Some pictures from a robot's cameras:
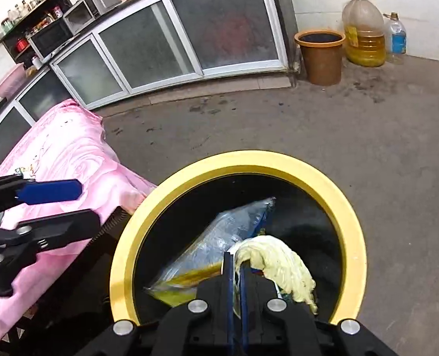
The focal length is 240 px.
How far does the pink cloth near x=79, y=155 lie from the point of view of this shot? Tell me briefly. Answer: The pink cloth near x=79, y=155 sits 13.7 inches from the camera.
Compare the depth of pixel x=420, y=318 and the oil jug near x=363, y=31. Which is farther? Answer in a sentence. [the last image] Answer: Of pixel x=420, y=318 and the oil jug near x=363, y=31, the more distant from the viewpoint is the oil jug near x=363, y=31.
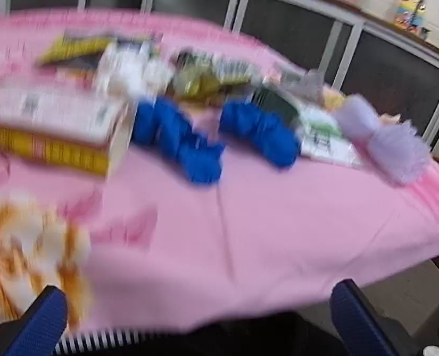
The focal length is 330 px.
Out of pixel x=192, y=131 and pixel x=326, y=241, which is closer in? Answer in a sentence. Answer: Out of pixel x=192, y=131 and pixel x=326, y=241, closest to the camera is pixel x=326, y=241.
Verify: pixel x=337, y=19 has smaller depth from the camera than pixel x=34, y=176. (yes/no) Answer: No
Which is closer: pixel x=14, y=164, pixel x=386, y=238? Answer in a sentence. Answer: Between pixel x=14, y=164 and pixel x=386, y=238, the lens is nearest to pixel x=14, y=164.
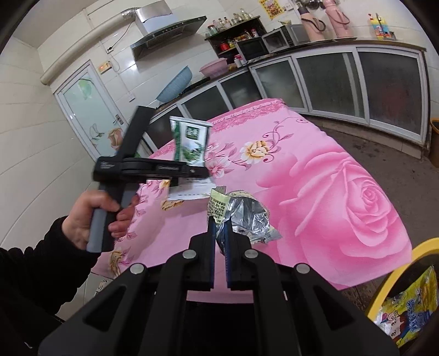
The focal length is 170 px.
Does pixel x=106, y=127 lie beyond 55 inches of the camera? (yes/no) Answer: Yes
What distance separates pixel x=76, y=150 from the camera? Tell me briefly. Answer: The range from the camera to pixel x=76, y=150 is 59.6 inches.
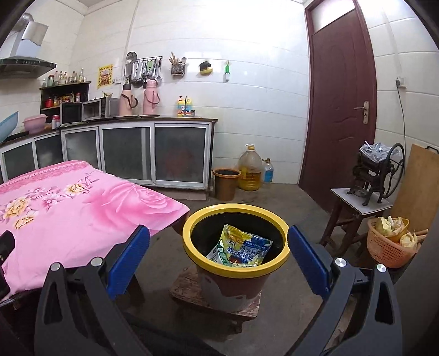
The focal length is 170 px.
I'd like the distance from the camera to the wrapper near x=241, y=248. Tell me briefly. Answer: The wrapper near x=241, y=248 is at a depth of 18.5 inches.
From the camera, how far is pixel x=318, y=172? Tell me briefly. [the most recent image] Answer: Pixel x=318, y=172 lies at roughly 65.2 inches from the camera.
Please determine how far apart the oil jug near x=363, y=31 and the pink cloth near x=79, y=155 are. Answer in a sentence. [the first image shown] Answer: The straight-line distance between the oil jug near x=363, y=31 and the pink cloth near x=79, y=155 is 58.6 inches.
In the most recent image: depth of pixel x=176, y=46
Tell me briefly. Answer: The picture puts pixel x=176, y=46 at a depth of 60.4 inches.
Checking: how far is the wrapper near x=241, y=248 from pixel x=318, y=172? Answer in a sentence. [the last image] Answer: Pixel x=318, y=172 lies at a distance from the wrapper near x=241, y=248 of about 62.9 inches.
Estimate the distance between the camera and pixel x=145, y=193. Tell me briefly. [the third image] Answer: The camera sees pixel x=145, y=193 at a depth of 21.0 inches.
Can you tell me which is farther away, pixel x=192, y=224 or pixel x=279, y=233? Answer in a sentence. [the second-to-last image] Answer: From the camera's viewpoint, the farther of pixel x=192, y=224 and pixel x=279, y=233 is pixel x=192, y=224.
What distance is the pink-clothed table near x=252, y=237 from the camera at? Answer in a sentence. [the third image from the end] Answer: From where the picture was taken, the pink-clothed table near x=252, y=237 is about 7.4 inches away.
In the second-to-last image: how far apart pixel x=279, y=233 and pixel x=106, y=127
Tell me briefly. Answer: The estimated distance from pixel x=106, y=127 to pixel x=279, y=233 is 91.8 inches.
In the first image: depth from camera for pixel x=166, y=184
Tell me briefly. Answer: The distance between the lens and pixel x=166, y=184 is 12.2 inches.
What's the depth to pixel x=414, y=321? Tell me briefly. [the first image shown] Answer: The camera's distance to pixel x=414, y=321 comes out to 15.4 inches.
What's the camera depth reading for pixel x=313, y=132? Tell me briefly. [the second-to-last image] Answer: Pixel x=313, y=132 appears at a camera distance of 14.5 inches.
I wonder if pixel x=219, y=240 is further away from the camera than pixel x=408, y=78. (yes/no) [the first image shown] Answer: No
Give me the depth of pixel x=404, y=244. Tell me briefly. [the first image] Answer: The range from the camera to pixel x=404, y=244 is 21.3 inches.
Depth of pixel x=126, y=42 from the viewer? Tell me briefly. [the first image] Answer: Pixel x=126, y=42 appears at a camera distance of 47.7 inches.
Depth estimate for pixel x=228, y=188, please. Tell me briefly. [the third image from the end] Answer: The range from the camera to pixel x=228, y=188 is 8.6 inches.
